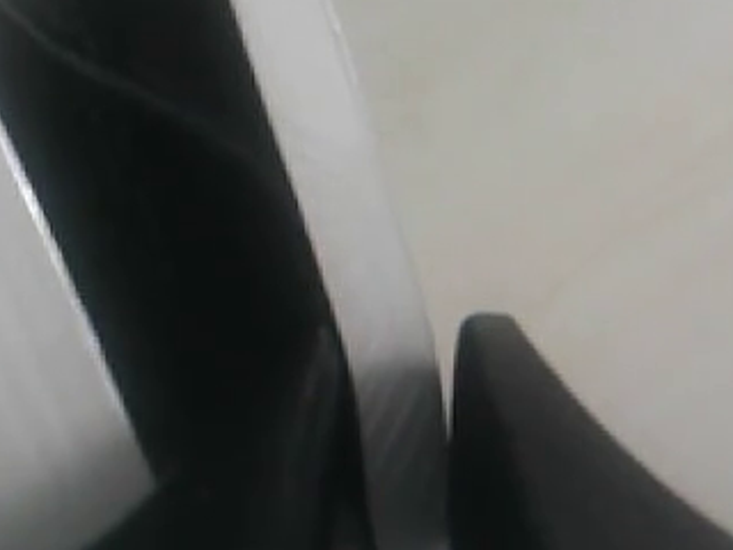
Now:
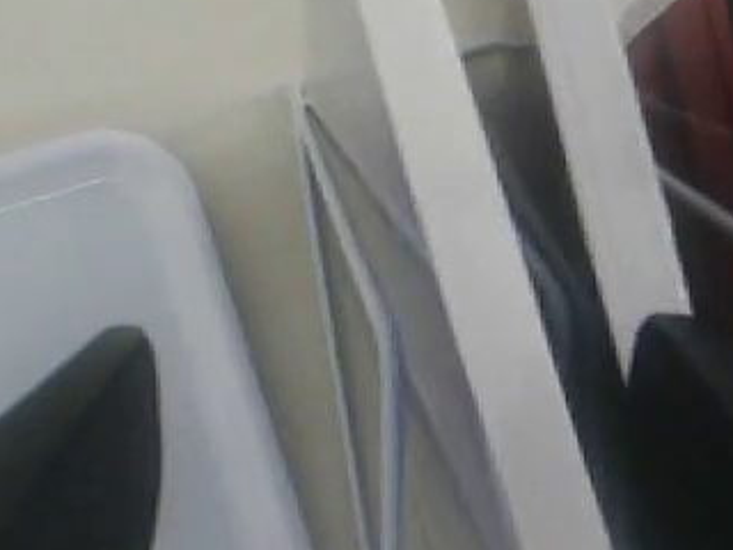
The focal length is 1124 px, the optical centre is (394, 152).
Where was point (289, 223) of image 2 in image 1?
out of view
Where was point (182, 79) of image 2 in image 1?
out of view
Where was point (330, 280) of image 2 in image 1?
out of view
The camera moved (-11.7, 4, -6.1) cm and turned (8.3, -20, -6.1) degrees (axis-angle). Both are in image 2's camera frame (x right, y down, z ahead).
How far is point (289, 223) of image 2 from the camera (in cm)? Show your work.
Match in image 1: out of view, so can't triangulate
Depth by eye ≈ 36.2 cm
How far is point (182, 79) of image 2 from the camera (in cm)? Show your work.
Match in image 1: out of view, so can't triangulate
Depth by eye ≈ 37.1 cm
